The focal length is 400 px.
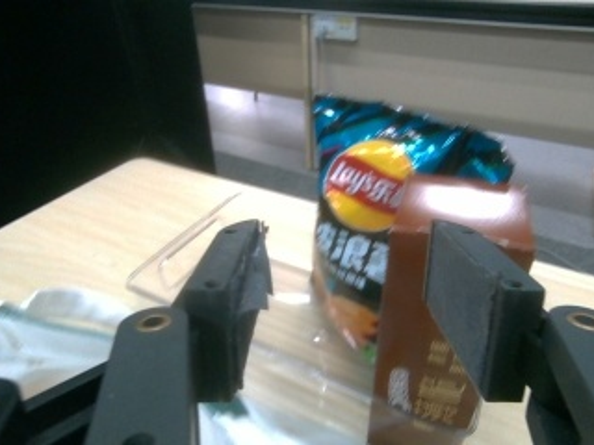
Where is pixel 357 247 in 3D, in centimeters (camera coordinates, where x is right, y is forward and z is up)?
(3.9, 25.8, -1.6)

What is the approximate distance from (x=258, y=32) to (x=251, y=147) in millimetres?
620

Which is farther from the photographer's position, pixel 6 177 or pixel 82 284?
pixel 6 177

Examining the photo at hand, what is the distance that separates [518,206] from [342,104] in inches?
6.05

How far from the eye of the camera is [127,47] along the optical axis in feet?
4.353

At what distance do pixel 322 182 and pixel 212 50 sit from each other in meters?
1.772

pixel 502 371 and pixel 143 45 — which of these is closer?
pixel 502 371

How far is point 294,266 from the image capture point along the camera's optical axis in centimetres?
43.0

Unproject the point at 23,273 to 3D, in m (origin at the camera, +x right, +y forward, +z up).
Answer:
(-0.297, 0.443, -0.056)

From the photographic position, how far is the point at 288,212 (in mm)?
512

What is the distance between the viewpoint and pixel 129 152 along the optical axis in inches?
60.34

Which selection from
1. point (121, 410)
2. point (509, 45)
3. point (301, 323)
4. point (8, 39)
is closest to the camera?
point (121, 410)

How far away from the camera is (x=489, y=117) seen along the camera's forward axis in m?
1.399

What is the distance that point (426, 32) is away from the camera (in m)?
1.358

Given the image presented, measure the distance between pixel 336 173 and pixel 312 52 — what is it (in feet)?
4.793

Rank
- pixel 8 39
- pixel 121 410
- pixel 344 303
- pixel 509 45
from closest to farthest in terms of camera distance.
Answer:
pixel 121 410
pixel 344 303
pixel 8 39
pixel 509 45

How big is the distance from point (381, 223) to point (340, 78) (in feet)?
4.859

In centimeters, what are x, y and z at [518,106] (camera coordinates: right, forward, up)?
(74.6, 132.9, 39.0)

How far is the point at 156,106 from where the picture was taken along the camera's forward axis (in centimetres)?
147.5

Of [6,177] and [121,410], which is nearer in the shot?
[121,410]

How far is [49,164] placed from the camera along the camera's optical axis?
1.287 m

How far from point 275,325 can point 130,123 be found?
1356 millimetres

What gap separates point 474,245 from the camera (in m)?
0.087
